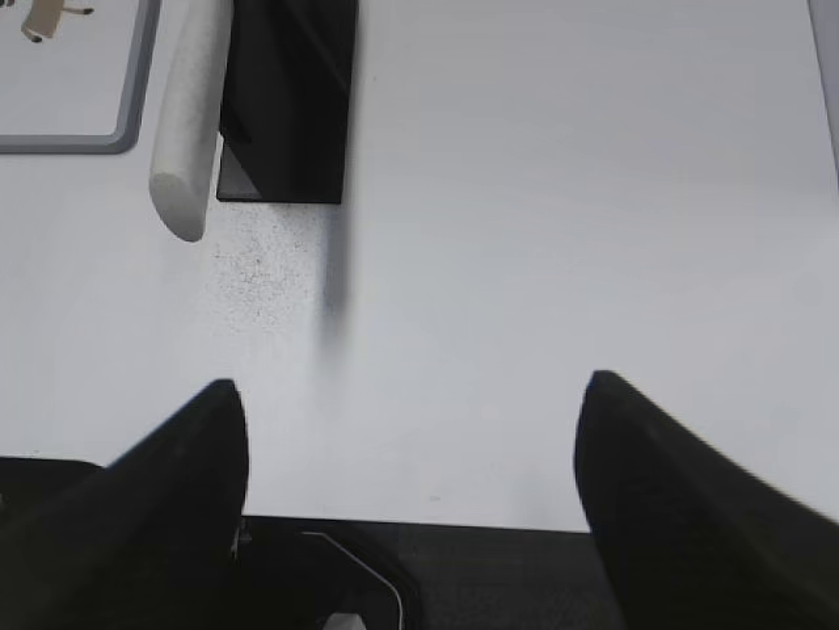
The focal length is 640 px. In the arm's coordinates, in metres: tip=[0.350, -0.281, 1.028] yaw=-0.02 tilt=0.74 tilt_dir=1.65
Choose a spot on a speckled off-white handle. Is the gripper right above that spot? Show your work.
Speckled off-white handle: at (188, 127)
Going straight down, the gripper lands at: (449, 469)
Offset right in the picture ~ -0.093 m
Offset up in the picture ~ 0.123 m
Picture right, in the arm's axes = (cos(yaw), sin(yaw)) = (cos(-0.02), sin(-0.02)) = (1.000, -0.020)
Picture up, in the arm's axes = (-sin(yaw), cos(yaw)) = (0.020, 1.000)
Move = offset right * picture right + offset up * picture up = -0.093 * (1.000, -0.020) + 0.123 * (0.020, 1.000) = (-0.091, 0.125) m
Target = tip + move = (0.350, -0.281) + (-0.091, 0.125) = (0.259, -0.156) m
Length of the move = sqrt((-0.091)**2 + 0.125**2) = 0.155 m
Lined up (within 0.02 m)? 0.155 >= 0.02, so no
